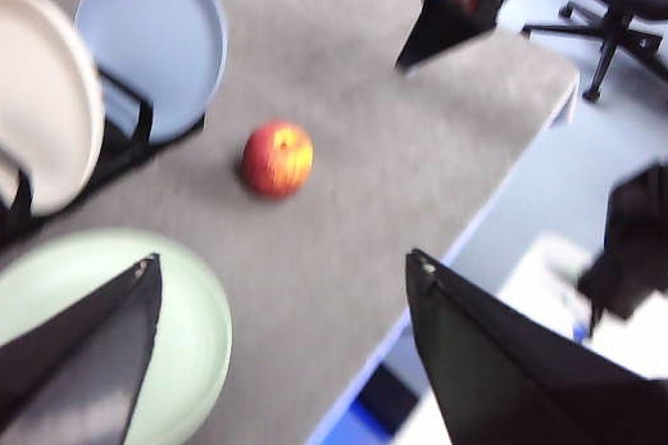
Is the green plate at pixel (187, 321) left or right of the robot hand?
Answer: I'm going with left.
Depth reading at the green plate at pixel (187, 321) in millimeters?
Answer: Around 487 mm.
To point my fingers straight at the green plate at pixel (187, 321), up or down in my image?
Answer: Should be down.
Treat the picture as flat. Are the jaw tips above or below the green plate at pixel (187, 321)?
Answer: In the picture, the jaw tips are above the green plate at pixel (187, 321).
